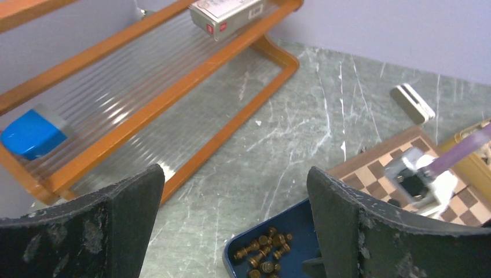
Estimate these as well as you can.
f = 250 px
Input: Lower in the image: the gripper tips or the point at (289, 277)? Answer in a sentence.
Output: The point at (289, 277) is lower in the image.
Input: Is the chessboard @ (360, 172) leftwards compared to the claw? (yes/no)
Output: no
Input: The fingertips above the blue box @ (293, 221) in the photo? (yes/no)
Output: Yes.
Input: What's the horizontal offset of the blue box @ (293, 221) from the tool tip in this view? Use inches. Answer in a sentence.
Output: The horizontal offset in the image from the tool tip to the blue box @ (293, 221) is 3.4 in to the right.
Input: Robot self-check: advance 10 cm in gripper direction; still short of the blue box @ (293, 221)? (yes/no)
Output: no
